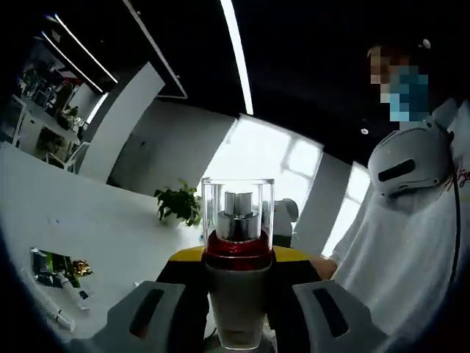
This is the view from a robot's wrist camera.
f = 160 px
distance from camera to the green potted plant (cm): 101.2
